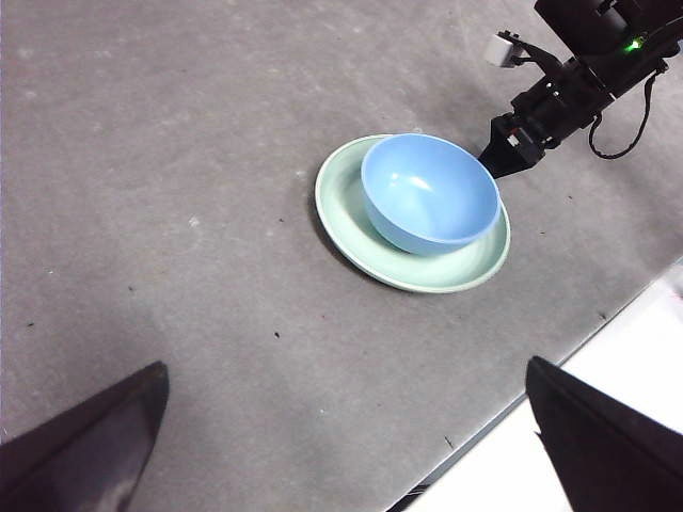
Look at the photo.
<question>camera to the desk @ [161, 160] distance pls
Give it in inches.</question>
<answer>18.9 inches.</answer>
<question>camera to pixel [616, 79] distance pls
Give it in inches.</question>
<answer>16.9 inches.</answer>
<question>camera to pixel [650, 117] distance pls
Give it in inches.</question>
<answer>28.3 inches.</answer>
<question>camera to pixel [585, 396] distance pls
Give it in inches.</question>
<answer>3.8 inches.</answer>
